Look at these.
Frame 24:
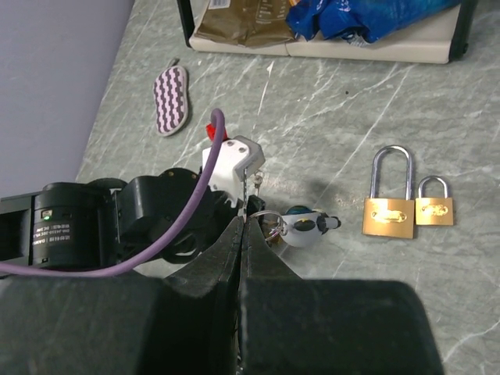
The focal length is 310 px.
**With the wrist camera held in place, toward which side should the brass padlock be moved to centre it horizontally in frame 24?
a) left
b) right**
a

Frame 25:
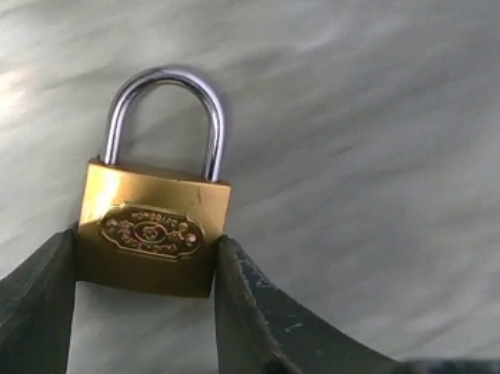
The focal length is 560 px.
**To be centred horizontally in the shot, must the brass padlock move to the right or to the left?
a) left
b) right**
b

